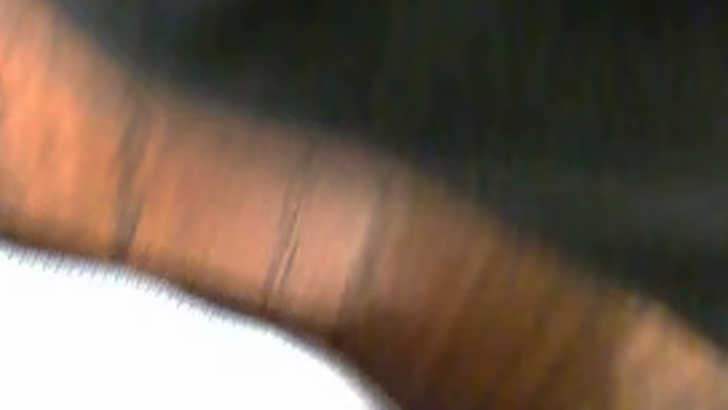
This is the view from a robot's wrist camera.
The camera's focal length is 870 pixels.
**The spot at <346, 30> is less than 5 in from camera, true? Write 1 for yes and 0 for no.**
1

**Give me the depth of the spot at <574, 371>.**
around 3.2 in

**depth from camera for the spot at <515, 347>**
around 3.2 in

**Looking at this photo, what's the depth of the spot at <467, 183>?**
around 2.7 in

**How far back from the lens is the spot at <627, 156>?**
around 2.6 in

